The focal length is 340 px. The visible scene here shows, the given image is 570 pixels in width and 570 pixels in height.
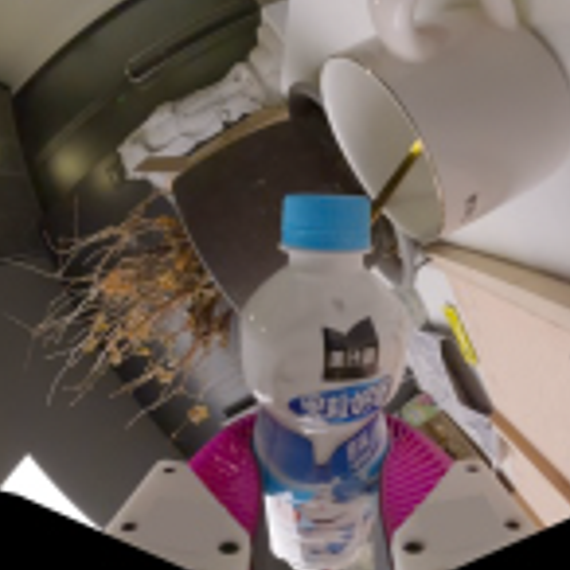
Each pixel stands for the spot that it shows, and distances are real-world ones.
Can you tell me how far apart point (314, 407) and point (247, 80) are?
7.186ft

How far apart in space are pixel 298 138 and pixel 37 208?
336.7 centimetres

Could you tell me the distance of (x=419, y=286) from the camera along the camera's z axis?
46.3 cm

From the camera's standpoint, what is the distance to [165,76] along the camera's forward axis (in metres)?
2.459

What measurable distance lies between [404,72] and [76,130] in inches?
135.53

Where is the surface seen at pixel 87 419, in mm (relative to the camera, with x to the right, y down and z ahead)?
(-1480, 975, 2049)

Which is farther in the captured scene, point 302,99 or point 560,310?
point 302,99

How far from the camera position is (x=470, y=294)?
29.7 cm

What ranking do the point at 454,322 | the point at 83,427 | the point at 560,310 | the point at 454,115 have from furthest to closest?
the point at 83,427
the point at 454,322
the point at 560,310
the point at 454,115

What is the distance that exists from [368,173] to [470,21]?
0.093 metres

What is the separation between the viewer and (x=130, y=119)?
252.1 cm

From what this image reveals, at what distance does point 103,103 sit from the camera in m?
2.464

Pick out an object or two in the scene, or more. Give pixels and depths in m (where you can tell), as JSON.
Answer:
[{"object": "white kettle", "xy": [454, 91], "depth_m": 0.080}, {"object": "clear plastic water bottle", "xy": [325, 376]}]

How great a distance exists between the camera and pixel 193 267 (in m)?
0.363

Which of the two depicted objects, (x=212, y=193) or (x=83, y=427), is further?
(x=83, y=427)

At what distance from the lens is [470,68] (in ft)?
0.258

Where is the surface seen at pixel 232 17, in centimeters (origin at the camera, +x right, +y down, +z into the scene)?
(-56.5, -242.2, 235.7)

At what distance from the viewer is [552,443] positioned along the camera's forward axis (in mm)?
239
